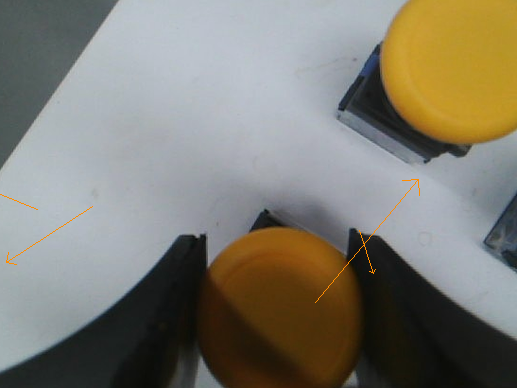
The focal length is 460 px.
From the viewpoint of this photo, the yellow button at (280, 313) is four inches away.
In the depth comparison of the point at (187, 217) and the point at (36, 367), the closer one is the point at (36, 367).
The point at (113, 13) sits seven inches from the camera.
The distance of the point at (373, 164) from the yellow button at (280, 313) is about four inches.
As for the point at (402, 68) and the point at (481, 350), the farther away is the point at (402, 68).
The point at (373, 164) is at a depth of seven inches.
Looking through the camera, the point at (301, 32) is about seven inches away.
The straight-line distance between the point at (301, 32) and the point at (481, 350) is five inches.
